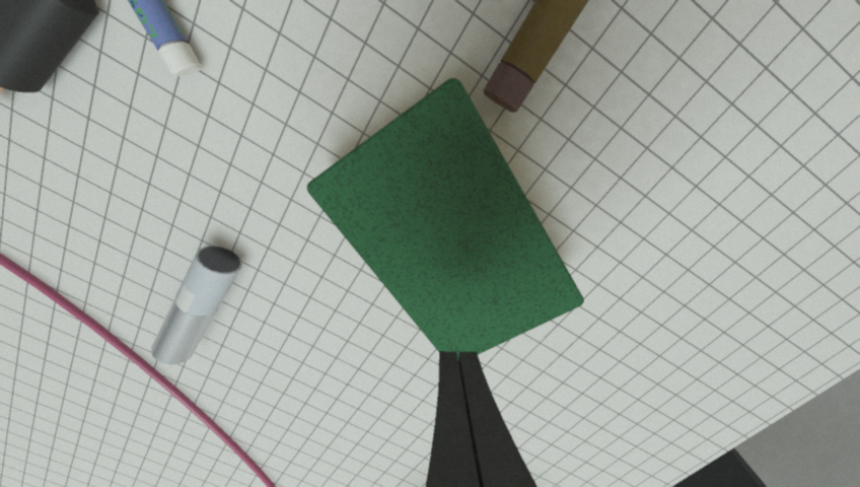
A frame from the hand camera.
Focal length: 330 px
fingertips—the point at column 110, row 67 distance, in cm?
16.8 centimeters
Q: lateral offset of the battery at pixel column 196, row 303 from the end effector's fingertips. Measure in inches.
left 4.4 inches
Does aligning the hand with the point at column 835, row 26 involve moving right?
yes
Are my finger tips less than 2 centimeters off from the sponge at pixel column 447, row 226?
no
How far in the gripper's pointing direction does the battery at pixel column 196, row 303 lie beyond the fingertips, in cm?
4.8 centimeters
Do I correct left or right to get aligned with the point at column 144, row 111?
left
